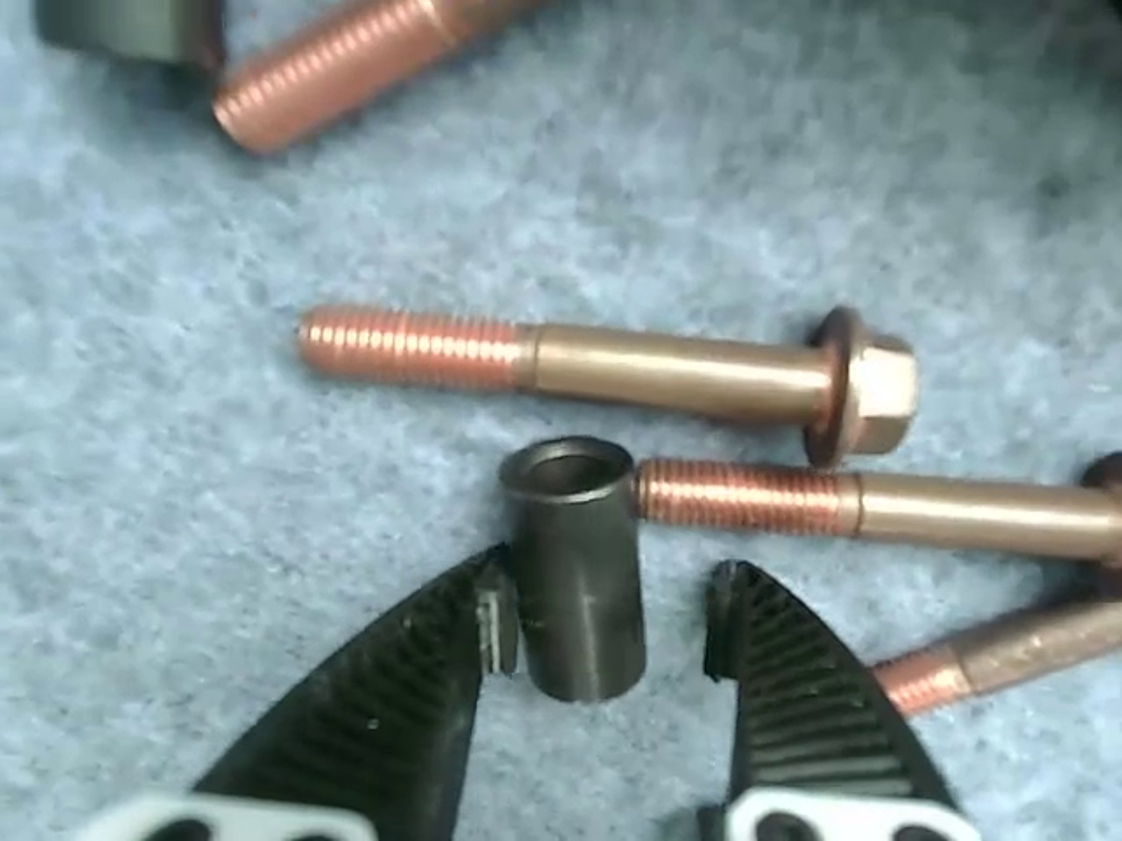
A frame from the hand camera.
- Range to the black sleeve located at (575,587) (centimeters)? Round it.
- I'd estimate 10 centimeters.
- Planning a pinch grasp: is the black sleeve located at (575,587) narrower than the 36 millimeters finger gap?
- Yep.
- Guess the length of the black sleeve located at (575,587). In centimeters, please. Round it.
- I'd guess 4 centimeters.
